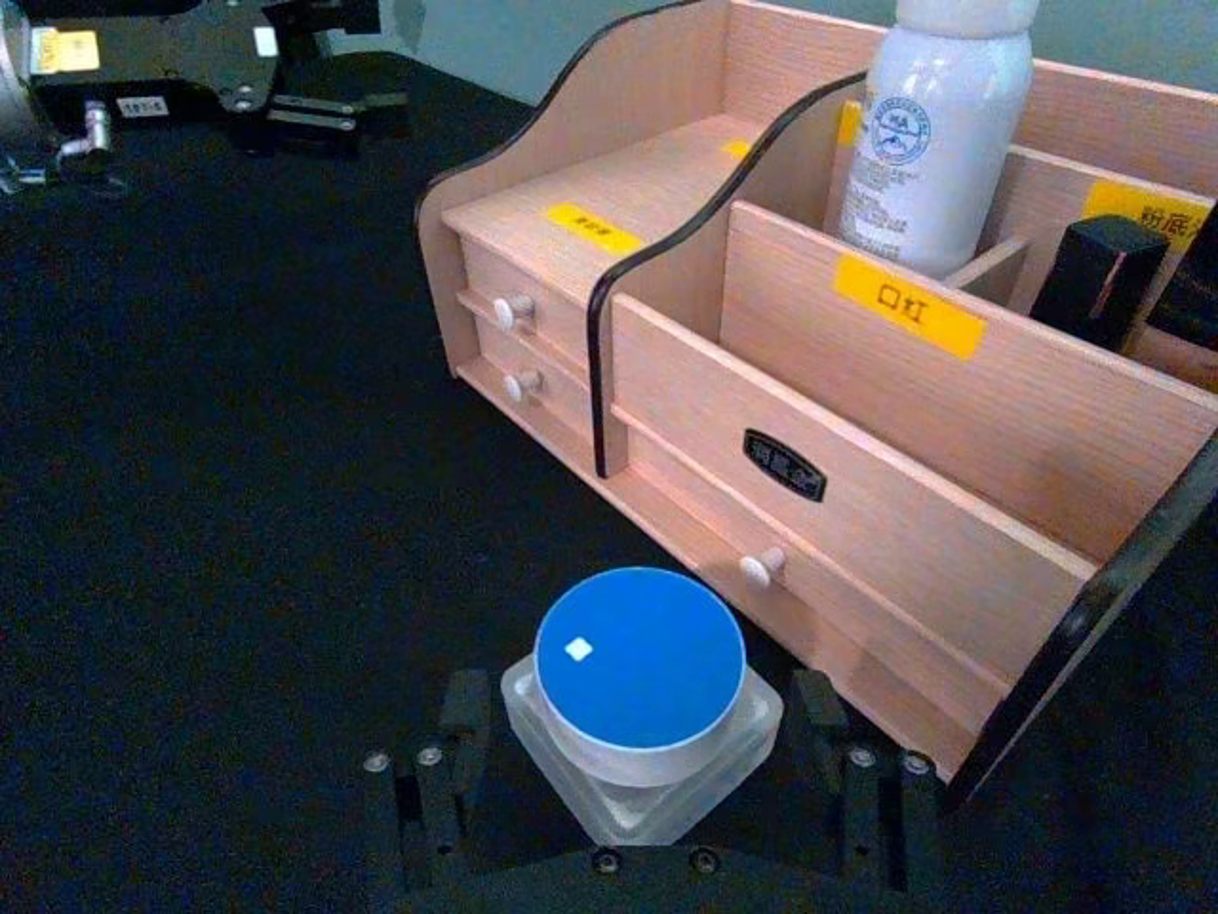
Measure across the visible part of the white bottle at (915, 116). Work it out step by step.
Physical span ~ 4.2 cm
Opposite edges: (866, 100), (1007, 146)
Span in the image = sqrt((1007 - 866)**2 + (146 - 100)**2) = 148 px
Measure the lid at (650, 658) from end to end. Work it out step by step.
Physical span ~ 5.2 cm
Opposite edges: (537, 658), (745, 658)
Span in the image = 745 - 537 = 208 px
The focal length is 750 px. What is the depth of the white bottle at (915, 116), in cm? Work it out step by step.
Distance from the camera = focal length * physical span / span in the image = 750 * 4.2 / 148 = 21.3 cm
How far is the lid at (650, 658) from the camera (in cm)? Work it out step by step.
Distance from the camera = focal length * physical span / span in the image = 750 * 5.2 / 208 = 18.8 cm
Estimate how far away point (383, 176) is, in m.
0.55
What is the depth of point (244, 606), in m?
0.27
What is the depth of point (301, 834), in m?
0.21
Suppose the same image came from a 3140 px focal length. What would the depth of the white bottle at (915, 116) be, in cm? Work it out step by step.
Distance from the camera = focal length * physical span / span in the image = 3140 * 4.2 / 148 = 89.1 cm
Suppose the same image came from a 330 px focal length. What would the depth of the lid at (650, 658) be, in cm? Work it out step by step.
Distance from the camera = focal length * physical span / span in the image = 330 * 5.2 / 208 = 8.2 cm
